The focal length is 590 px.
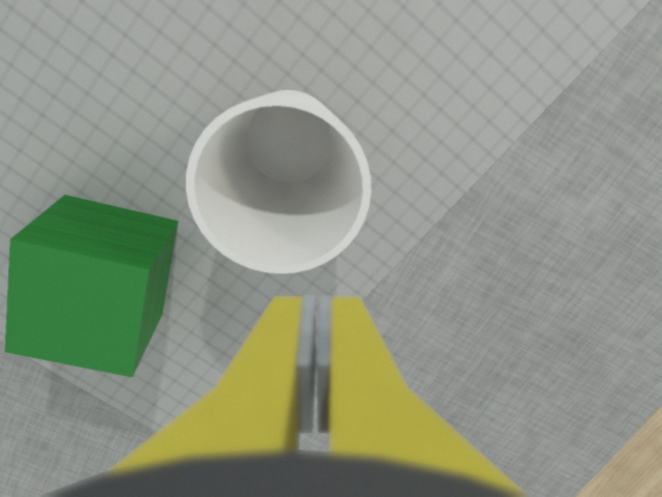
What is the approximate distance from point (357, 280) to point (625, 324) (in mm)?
155

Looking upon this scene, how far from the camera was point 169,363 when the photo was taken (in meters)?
0.33

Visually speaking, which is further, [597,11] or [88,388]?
[88,388]

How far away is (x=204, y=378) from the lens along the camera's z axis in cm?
33.9

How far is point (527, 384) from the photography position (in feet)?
1.14

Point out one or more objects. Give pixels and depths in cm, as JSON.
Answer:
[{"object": "cup", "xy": [278, 183], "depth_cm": 28.5}, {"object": "block", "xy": [88, 285], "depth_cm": 25.0}]

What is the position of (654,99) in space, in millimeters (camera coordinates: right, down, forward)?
(154, -71, 280)

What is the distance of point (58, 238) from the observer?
25.1 cm

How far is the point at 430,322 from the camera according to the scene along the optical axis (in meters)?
0.33

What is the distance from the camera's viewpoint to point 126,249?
25.8 centimetres

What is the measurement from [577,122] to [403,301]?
12.6 cm

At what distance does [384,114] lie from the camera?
11.00 inches

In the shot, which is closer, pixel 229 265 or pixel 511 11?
pixel 511 11

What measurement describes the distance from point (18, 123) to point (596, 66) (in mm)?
273

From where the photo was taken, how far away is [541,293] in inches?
12.67

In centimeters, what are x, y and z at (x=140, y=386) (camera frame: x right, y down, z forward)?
(-11.1, 8.0, 34.0)

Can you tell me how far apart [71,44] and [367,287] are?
0.18m
